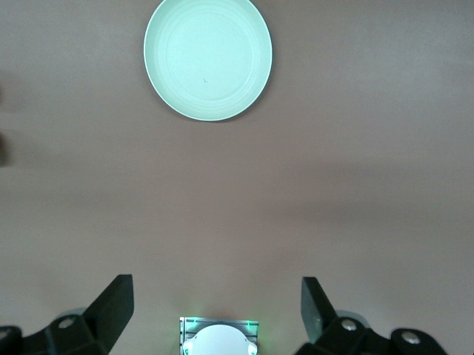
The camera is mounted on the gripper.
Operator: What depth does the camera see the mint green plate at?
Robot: About 526 millimetres
